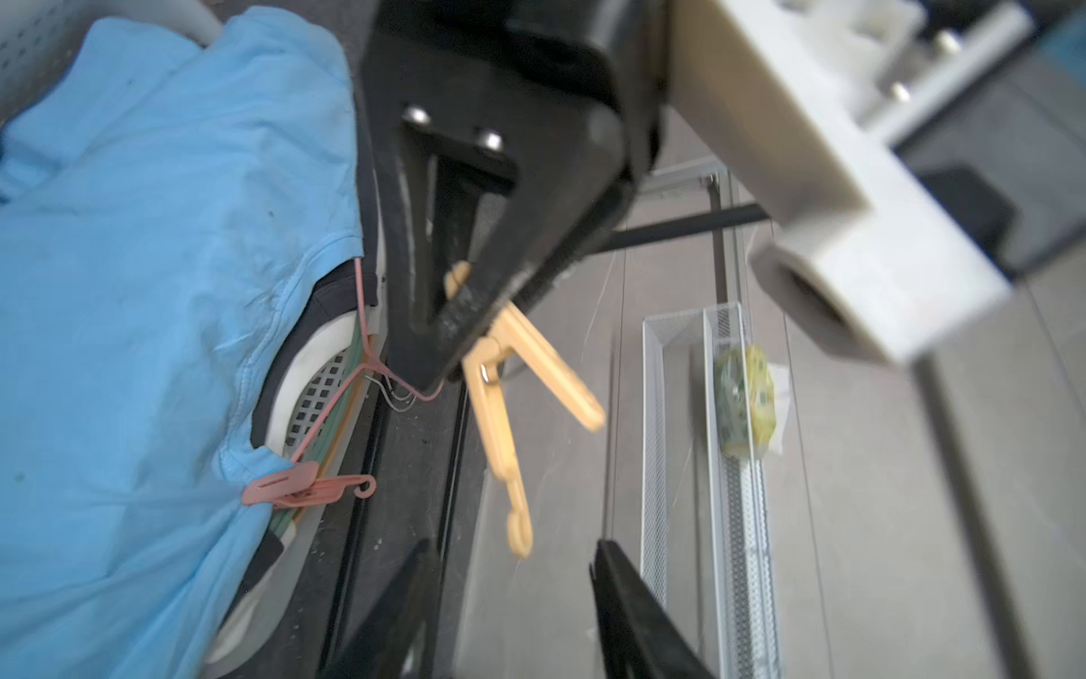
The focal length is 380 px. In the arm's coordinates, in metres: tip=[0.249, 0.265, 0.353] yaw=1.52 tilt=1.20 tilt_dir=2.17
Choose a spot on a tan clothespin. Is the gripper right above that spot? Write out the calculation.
Tan clothespin: pixel (511, 338)
Where the gripper would land: (157, 477)
Gap right in the image ~ -0.002 m
Gap up in the image ~ 0.051 m
Image right, in the arm's axes = (cos(yaw), sin(yaw)) = (cos(1.52), sin(1.52)) = (0.051, 0.999)
Image up, in the arm's axes = (-sin(yaw), cos(yaw)) = (-0.999, 0.051)
Move = gap right * image right + gap up * image up = -0.002 * (0.051, 0.999) + 0.051 * (-0.999, 0.051) = (-0.051, 0.001) m
New position = tip + move = (0.249, 0.265) + (-0.051, 0.001) = (0.198, 0.266) m
Distance to move = sqrt((-0.051)**2 + 0.001**2) = 0.051 m
Lined up (within 0.02 m)? 0.051 >= 0.02, so no
